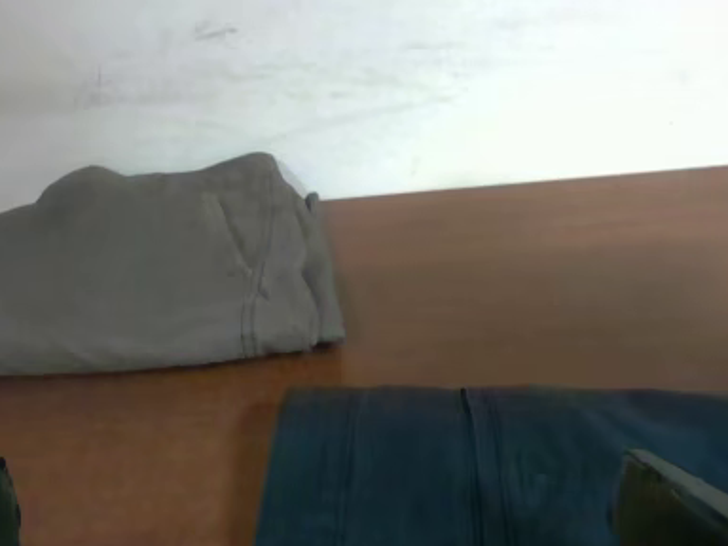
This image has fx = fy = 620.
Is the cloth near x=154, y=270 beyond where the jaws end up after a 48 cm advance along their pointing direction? No.
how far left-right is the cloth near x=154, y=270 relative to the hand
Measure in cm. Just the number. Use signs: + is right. -12
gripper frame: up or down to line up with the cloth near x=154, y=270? down
